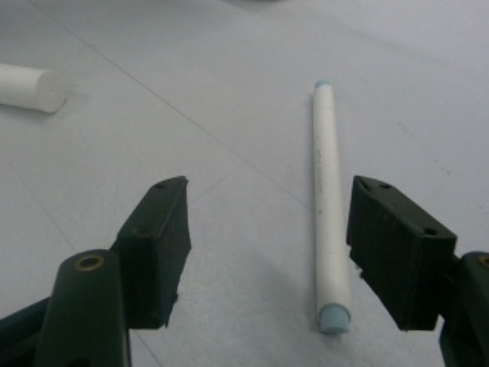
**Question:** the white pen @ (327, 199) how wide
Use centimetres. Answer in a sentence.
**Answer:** I'd put it at 1.3 cm.

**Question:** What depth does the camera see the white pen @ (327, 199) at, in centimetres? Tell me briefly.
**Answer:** Close to 15.3 cm.

